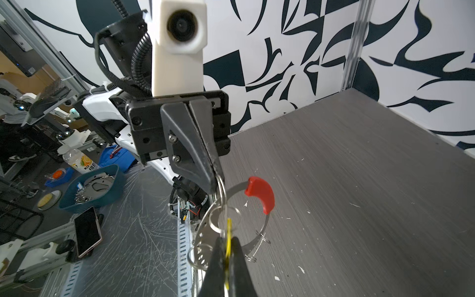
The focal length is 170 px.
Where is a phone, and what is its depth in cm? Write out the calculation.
Position in the image: (88, 235)
Edge pixels: (75, 234), (99, 229)
Apparent size = √((99 - 75)² + (234 - 229)²) = 25 px
True size ≈ 8.8 cm
Depth = focal length × true size / apparent size = 170 × 8.8 / 25 = 59.8 cm
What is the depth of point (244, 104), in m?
0.752
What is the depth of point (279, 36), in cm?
60.6
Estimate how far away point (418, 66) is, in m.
0.518
